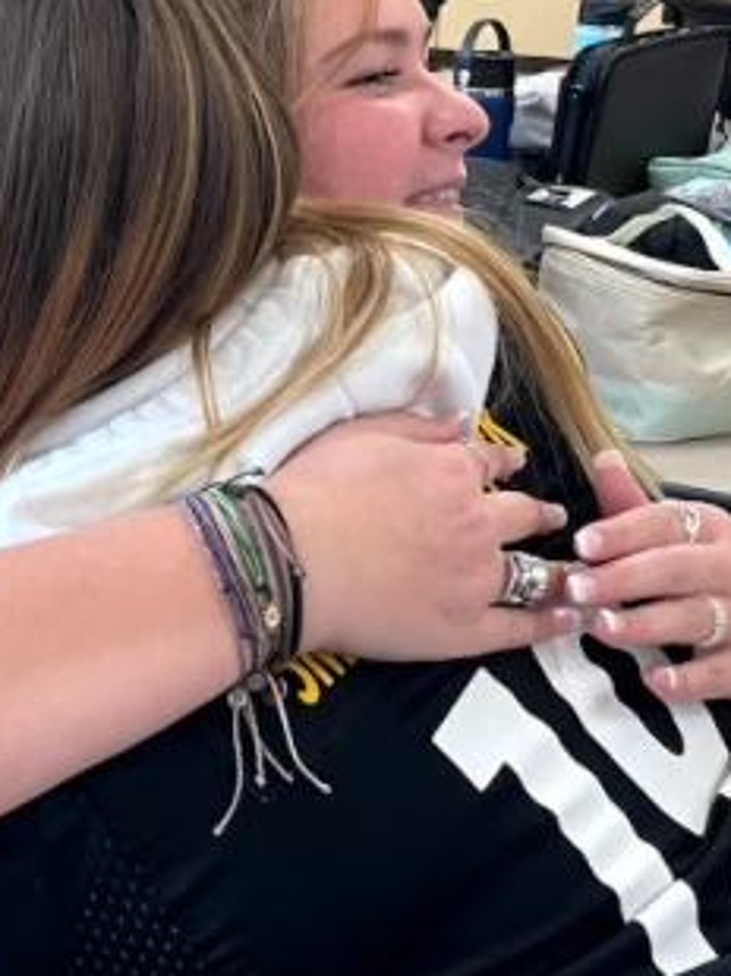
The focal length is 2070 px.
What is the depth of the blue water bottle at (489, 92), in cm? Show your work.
Endpoints: (484, 17), (483, 158)
Actual span ~ 17.6 cm
Span in the image = sqrt((484 - 483)**2 + (158 - 17)**2) = 141 px
Depth = focal length * actual span / span in the image = 2070 * 17.6 / 141 = 258.4 cm
